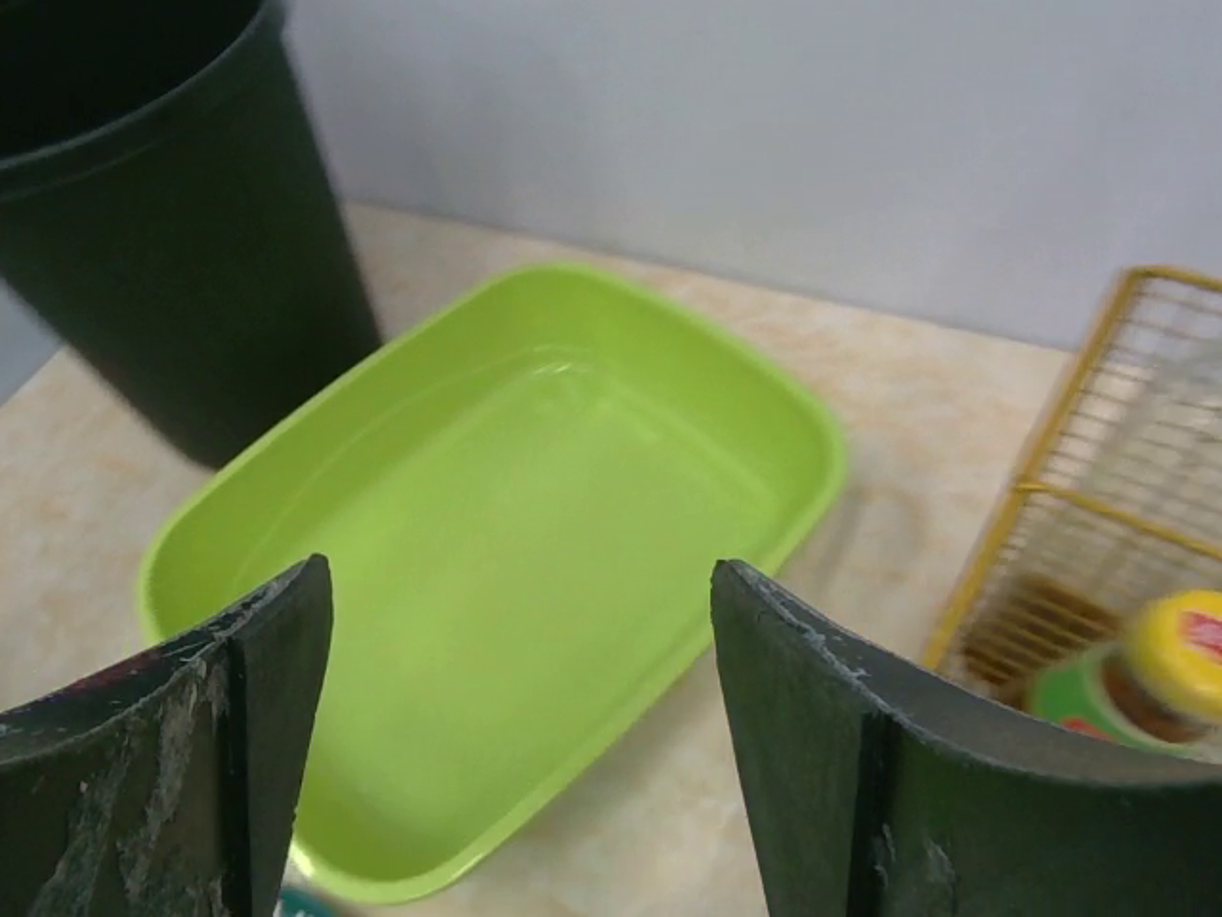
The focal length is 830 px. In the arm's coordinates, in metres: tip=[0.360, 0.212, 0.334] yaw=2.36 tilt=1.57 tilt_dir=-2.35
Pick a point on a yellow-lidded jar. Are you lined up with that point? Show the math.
Yellow-lidded jar: at (1213, 660)
Going straight down, the gripper lands: below the image
Gap right in the image ≈ 0.161 m
Gap up in the image ≈ 0.014 m
Image right, in the arm's axes = (cos(yaw), sin(yaw)) = (cos(2.36), sin(2.36)) = (-0.710, 0.704)
Image up, in the arm's axes = (-sin(yaw), cos(yaw)) = (-0.704, -0.710)
Move = gap right · image right + gap up · image up = 0.161 · (-0.710, 0.704) + 0.014 · (-0.704, -0.710) = (-0.124, 0.103) m
New position = tip + move = (0.360, 0.212) + (-0.124, 0.103) = (0.236, 0.315) m
Distance to move = √((-0.124)² + 0.103²) = 0.161 m
Lined up (within 0.02 m)? 0.161 ≥ 0.02, so no
